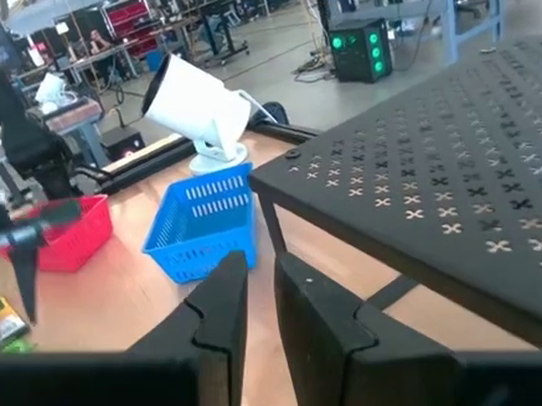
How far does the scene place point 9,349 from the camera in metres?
0.40

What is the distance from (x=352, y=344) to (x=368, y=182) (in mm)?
135

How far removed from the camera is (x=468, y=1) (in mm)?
3505

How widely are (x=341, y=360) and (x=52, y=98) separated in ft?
7.70

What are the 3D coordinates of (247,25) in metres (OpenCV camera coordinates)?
(-0.313, -2.274, 5.105)

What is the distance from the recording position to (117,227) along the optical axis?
1.920ft

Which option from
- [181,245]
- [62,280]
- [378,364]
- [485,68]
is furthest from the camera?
[62,280]

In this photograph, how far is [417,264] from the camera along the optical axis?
0.460ft

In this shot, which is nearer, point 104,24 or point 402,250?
point 402,250

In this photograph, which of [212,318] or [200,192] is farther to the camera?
[200,192]

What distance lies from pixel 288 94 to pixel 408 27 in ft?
3.91

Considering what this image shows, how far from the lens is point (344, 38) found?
3495mm

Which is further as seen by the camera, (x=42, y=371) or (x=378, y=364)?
(x=378, y=364)

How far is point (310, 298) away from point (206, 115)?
0.55 metres

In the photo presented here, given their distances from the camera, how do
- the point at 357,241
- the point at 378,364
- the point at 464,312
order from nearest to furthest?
the point at 378,364, the point at 357,241, the point at 464,312

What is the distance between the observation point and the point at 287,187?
208 mm

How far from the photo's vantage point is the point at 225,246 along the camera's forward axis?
1.271 ft

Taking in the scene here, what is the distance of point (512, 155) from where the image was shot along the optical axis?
17.8 cm

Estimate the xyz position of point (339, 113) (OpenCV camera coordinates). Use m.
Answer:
(0.510, -0.690, 3.147)

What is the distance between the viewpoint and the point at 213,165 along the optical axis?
0.66m

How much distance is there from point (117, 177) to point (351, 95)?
9.654 ft

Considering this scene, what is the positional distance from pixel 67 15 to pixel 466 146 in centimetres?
478.5

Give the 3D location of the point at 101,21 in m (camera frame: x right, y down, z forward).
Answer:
(-1.835, -1.964, 4.134)
